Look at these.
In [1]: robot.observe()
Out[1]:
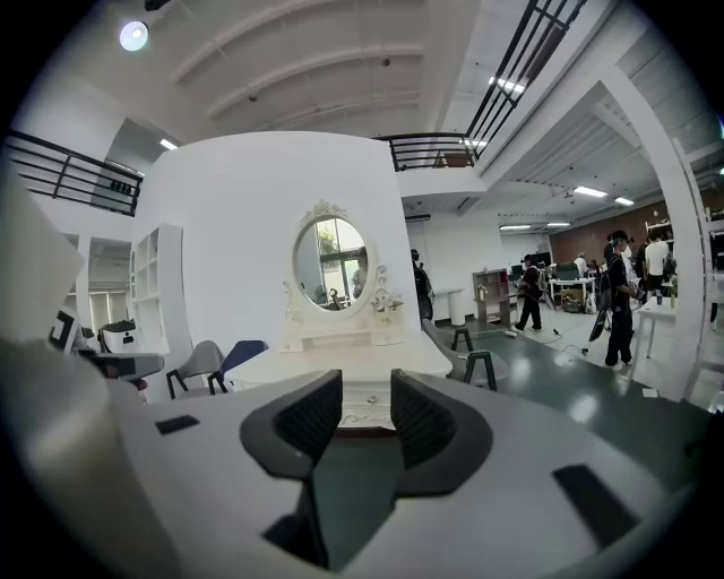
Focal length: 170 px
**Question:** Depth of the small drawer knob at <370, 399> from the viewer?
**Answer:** 55.7 centimeters

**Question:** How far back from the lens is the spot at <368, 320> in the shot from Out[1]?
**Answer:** 96.0 centimeters

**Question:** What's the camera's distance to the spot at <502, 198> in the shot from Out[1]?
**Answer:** 281.3 centimeters

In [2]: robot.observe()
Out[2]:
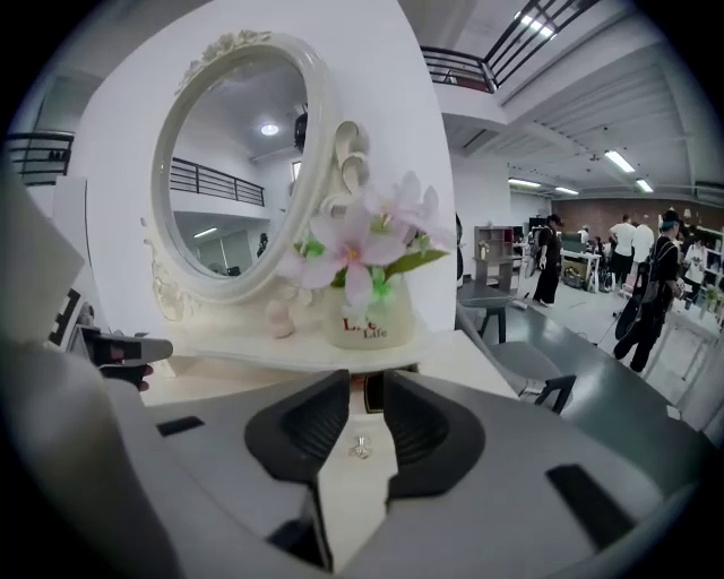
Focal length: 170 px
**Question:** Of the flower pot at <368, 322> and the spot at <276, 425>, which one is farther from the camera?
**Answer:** the flower pot at <368, 322>

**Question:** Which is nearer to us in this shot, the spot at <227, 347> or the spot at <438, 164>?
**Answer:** the spot at <227, 347>

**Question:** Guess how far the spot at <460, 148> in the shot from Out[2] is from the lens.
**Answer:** 245.9 centimeters

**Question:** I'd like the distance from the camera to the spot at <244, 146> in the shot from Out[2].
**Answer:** 259.8 centimeters

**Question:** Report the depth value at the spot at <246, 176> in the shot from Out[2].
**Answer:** 281.8 centimeters

